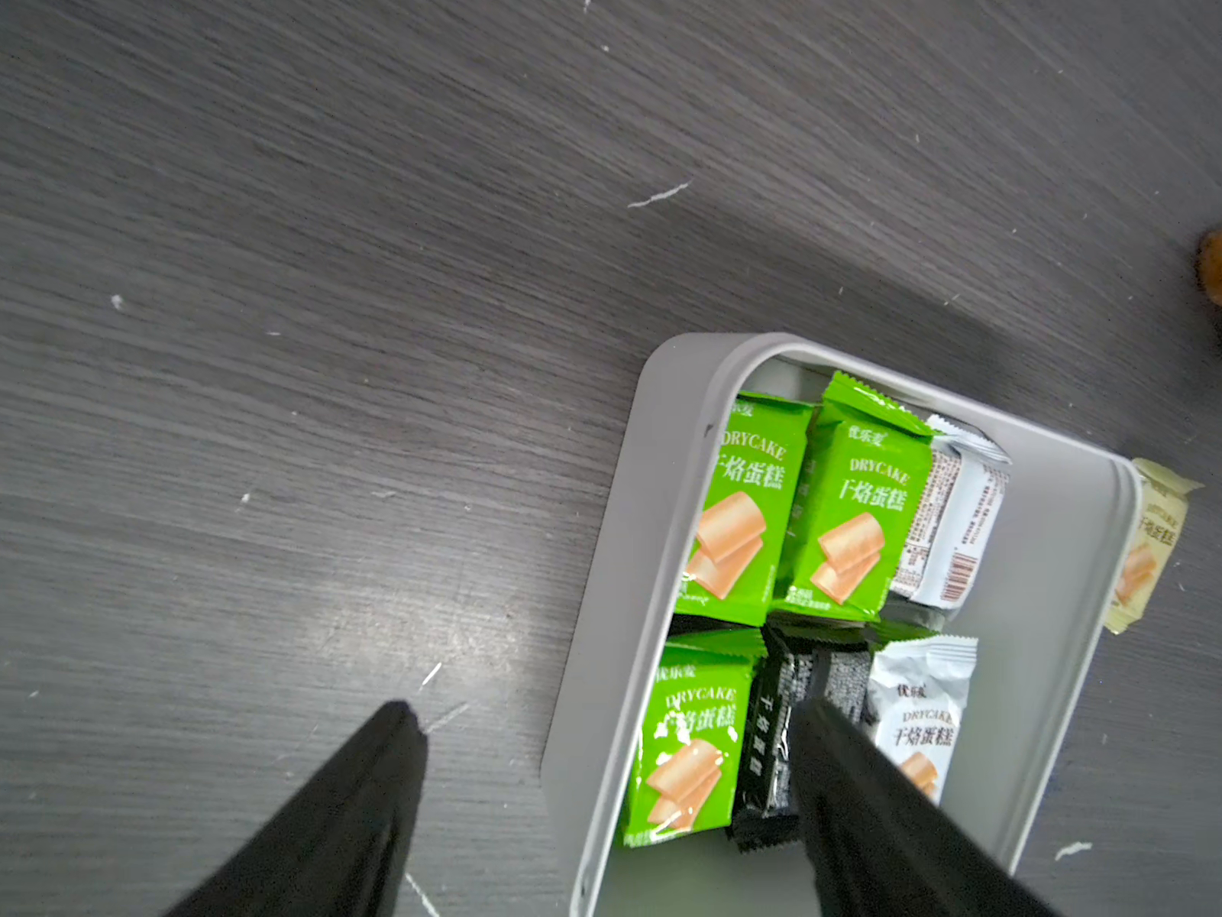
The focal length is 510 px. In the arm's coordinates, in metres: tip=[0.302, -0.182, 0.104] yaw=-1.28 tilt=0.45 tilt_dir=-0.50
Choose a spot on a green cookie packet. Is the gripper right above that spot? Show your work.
Green cookie packet: at (870, 460)
Where the gripper would land: (505, 559)
Offset right in the image: about 0.122 m
Offset up in the image: about 0.031 m
Image right, in the arm's axes = (cos(yaw), sin(yaw)) = (cos(-1.28), sin(-1.28)) = (0.287, -0.958)
Image up, in the arm's axes = (-sin(yaw), cos(yaw)) = (0.958, 0.287)
Move = offset right * image right + offset up * image up = 0.122 * (0.287, -0.958) + 0.031 * (0.958, 0.287) = (0.065, -0.108) m
New position = tip + move = (0.302, -0.182) + (0.065, -0.108) = (0.367, -0.290) m
Length of the move = sqrt(0.065^2 + (-0.108)^2) = 0.126 m
Lined up (within 0.02 m)? 0.126 >= 0.02, so no
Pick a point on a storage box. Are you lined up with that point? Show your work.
Storage box: at (1068, 513)
Where the gripper would land: (505, 559)
Offset right in the image: about 0.221 m
Offset up in the image: about 0.006 m
Image right, in the arm's axes = (cos(yaw), sin(yaw)) = (cos(-1.28), sin(-1.28)) = (0.287, -0.958)
Image up, in the arm's axes = (-sin(yaw), cos(yaw)) = (0.958, 0.287)
Move = offset right * image right + offset up * image up = 0.221 * (0.287, -0.958) + 0.006 * (0.958, 0.287) = (0.069, -0.210) m
New position = tip + move = (0.302, -0.182) + (0.069, -0.210) = (0.371, -0.392) m
Length of the move = sqrt(0.069^2 + (-0.210)^2) = 0.221 m
Lined up (within 0.02 m)? 0.221 >= 0.02, so no
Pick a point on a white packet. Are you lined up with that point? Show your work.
White packet: at (921, 673)
Where the gripper would land: (505, 559)
Offset right in the image: about 0.160 m
Offset up in the image: about -0.053 m
Image right, in the arm's axes = (cos(yaw), sin(yaw)) = (cos(-1.28), sin(-1.28)) = (0.287, -0.958)
Image up, in the arm's axes = (-sin(yaw), cos(yaw)) = (0.958, 0.287)
Move = offset right * image right + offset up * image up = 0.160 * (0.287, -0.958) + (-0.053) * (0.958, 0.287) = (-0.005, -0.168) m
New position = tip + move = (0.302, -0.182) + (-0.005, -0.168) = (0.297, -0.350) m
Length of the move = sqrt((-0.005)^2 + (-0.168)^2) = 0.168 m
Lined up (within 0.02 m)? 0.168 >= 0.02, so no
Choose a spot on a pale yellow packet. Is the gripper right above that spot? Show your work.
Pale yellow packet: at (1165, 485)
Where the gripper would land: (505, 559)
Offset right in the image: about 0.341 m
Offset up in the image: about 0.001 m
Image right, in the arm's axes = (cos(yaw), sin(yaw)) = (cos(-1.28), sin(-1.28)) = (0.287, -0.958)
Image up, in the arm's axes = (-sin(yaw), cos(yaw)) = (0.958, 0.287)
Move = offset right * image right + offset up * image up = 0.341 * (0.287, -0.958) + 0.001 * (0.958, 0.287) = (0.099, -0.326) m
New position = tip + move = (0.302, -0.182) + (0.099, -0.326) = (0.401, -0.508) m
Length of the move = sqrt(0.099^2 + (-0.326)^2) = 0.341 m
Lined up (within 0.02 m)? 0.341 >= 0.02, so no
